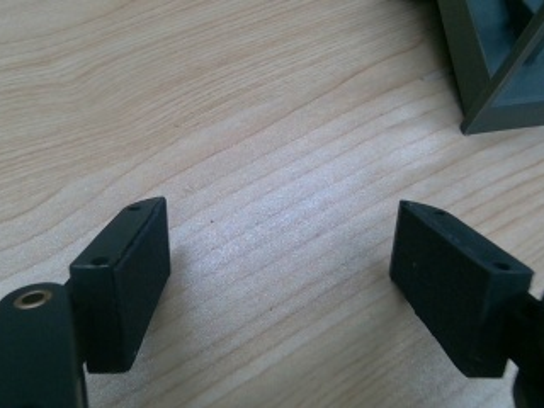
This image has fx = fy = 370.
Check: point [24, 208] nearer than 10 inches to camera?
Yes.

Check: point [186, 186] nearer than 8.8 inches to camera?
Yes.

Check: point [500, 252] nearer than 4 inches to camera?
Yes.

